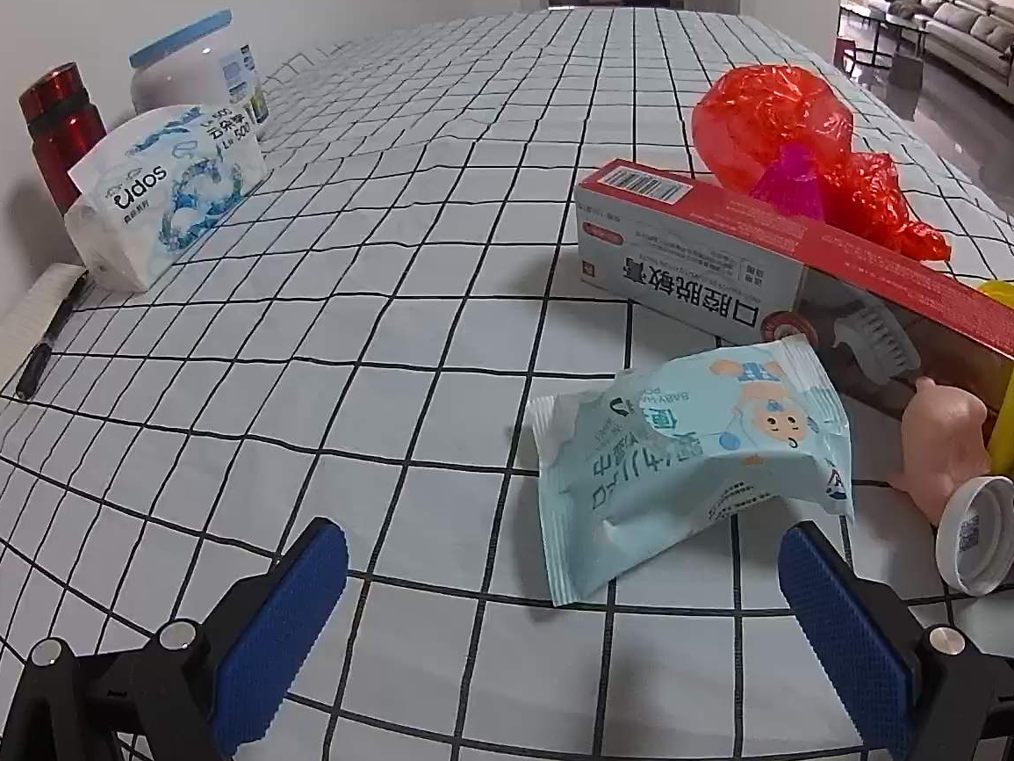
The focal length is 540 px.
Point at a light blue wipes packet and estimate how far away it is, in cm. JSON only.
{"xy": [643, 460], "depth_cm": 14.2}
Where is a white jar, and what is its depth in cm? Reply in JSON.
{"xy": [200, 64], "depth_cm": 37.4}
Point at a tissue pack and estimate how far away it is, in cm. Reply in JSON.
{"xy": [161, 179], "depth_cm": 28.6}
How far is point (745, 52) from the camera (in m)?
0.59
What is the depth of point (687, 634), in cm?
14.5
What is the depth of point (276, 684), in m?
0.07
